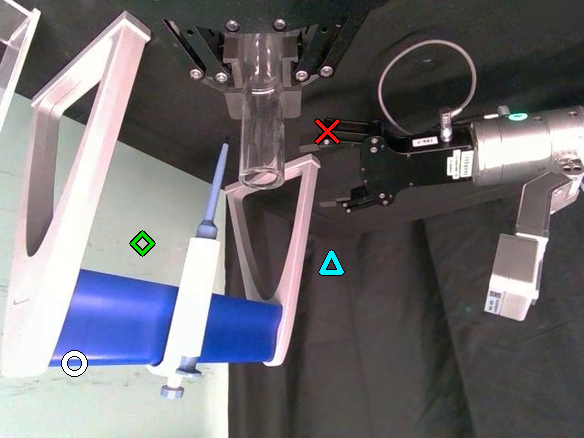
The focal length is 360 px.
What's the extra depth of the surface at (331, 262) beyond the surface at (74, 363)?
56.4 centimetres
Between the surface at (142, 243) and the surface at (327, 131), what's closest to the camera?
The surface at (327, 131)
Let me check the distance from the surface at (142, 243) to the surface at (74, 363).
57.3 centimetres
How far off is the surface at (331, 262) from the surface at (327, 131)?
52.3 centimetres
